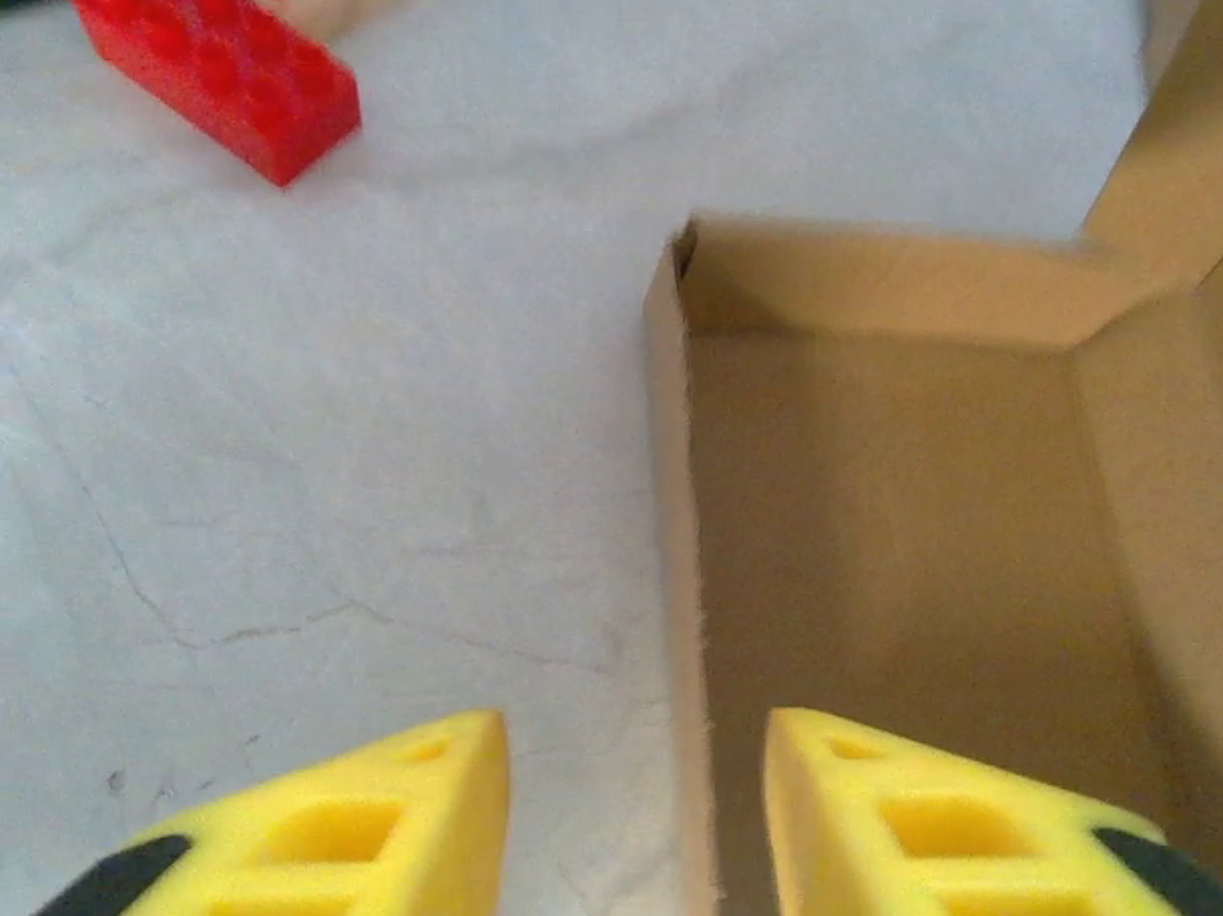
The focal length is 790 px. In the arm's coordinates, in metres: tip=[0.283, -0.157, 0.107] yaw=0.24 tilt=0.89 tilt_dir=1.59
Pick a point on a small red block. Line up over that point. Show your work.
Small red block: pixel (181, 31)
Spot straight below the gripper: (530, 772)
Gap right in the image: about -0.099 m
Gap up in the image: about 0.170 m
Image right, in the arm's axes = (cos(yaw), sin(yaw)) = (cos(0.24), sin(0.24)) = (0.971, 0.238)
Image up, in the arm's axes = (-sin(yaw), cos(yaw)) = (-0.238, 0.971)
Move = gap right * image right + gap up * image up = -0.099 * (0.971, 0.238) + 0.170 * (-0.238, 0.971) = (-0.137, 0.142) m
Target = tip + move = (0.283, -0.157) + (-0.137, 0.142) = (0.146, -0.015) m
Length of the move = sqrt((-0.137)^2 + 0.142^2) = 0.197 m
Lined up to begin with (within 0.02 m)? 0.197 >= 0.02, so no
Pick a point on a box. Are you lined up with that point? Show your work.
Box: pixel (970, 477)
Spot straight below the gripper: (530, 772)
Gap right in the image: about 0.122 m
Gap up in the image: about 0.079 m
Image right, in the arm's axes = (cos(yaw), sin(yaw)) = (cos(0.24), sin(0.24)) = (0.971, 0.238)
Image up, in the arm's axes = (-sin(yaw), cos(yaw)) = (-0.238, 0.971)
Move = gap right * image right + gap up * image up = 0.122 * (0.971, 0.238) + 0.079 * (-0.238, 0.971) = (0.100, 0.106) m
Target = tip + move = (0.283, -0.157) + (0.100, 0.106) = (0.383, -0.051) m
Length of the move = sqrt(0.100^2 + 0.106^2) = 0.146 m
Lined up (within 0.02 m)? 0.146 >= 0.02, so no
